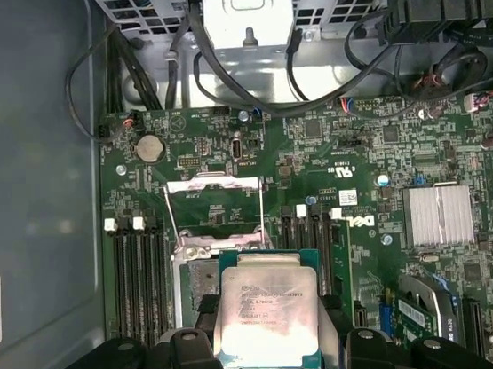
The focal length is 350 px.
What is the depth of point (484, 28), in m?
0.199
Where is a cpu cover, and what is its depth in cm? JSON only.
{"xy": [232, 184], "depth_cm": 25.8}
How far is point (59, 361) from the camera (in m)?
0.203
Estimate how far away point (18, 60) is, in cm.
18.2
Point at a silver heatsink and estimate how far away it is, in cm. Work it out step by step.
Position in the image: (439, 214)
Edge pixels: (405, 217), (472, 213)
Apparent span = √((472 - 405)² + (217 - 213)²) = 67 px
Actual span ≈ 4.6 cm
Depth = focal length × actual span / apparent span = 350 × 4.6 / 67 = 24.0 cm
